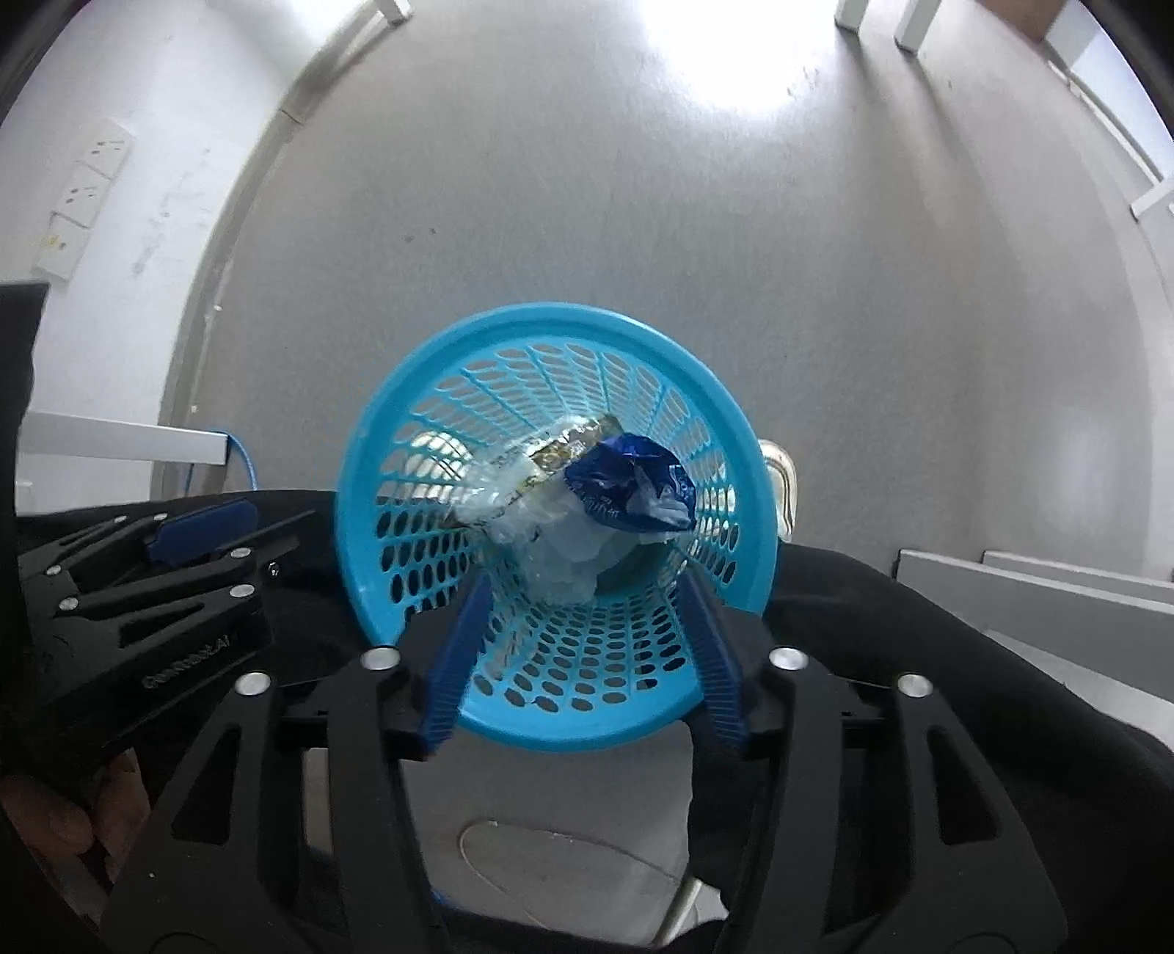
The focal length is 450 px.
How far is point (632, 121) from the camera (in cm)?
51.7
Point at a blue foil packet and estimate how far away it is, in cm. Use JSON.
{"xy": [629, 481], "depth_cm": 36.1}
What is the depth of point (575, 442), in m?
0.382
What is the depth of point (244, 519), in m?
0.160
